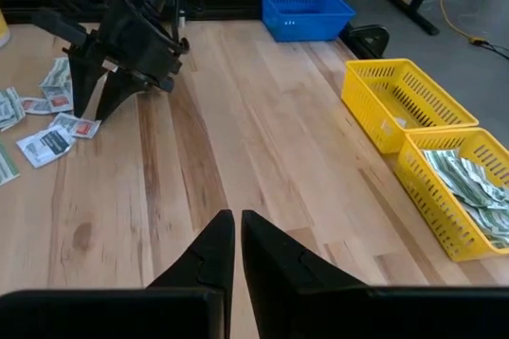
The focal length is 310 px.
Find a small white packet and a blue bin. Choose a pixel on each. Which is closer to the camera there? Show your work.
Small white packet: at (45, 146), depth ≈ 36.7 cm
Blue bin: at (299, 18), depth ≈ 54.3 cm
Depths: 36.7 < 54.3
Answer: small white packet
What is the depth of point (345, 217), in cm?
34.3
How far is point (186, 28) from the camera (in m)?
0.581
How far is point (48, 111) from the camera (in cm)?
40.4
